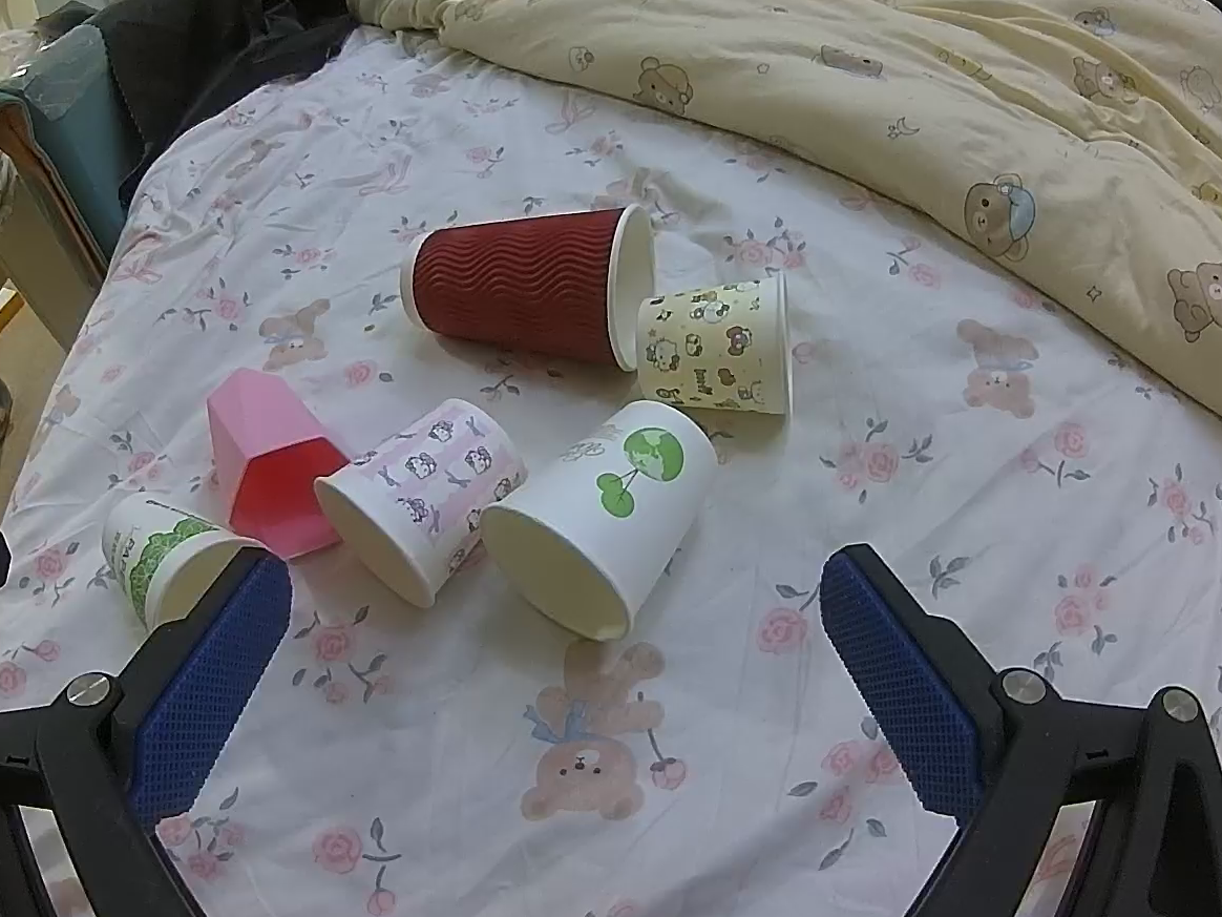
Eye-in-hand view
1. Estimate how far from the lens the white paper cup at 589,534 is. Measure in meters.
0.209 meters.
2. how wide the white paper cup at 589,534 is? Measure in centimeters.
5.8 centimeters.
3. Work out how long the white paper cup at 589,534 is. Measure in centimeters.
9.5 centimeters.
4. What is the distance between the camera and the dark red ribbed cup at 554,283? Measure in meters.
0.308 meters.
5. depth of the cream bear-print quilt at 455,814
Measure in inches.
7.8 inches.
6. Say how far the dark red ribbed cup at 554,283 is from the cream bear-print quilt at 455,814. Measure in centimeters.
23.8 centimeters.
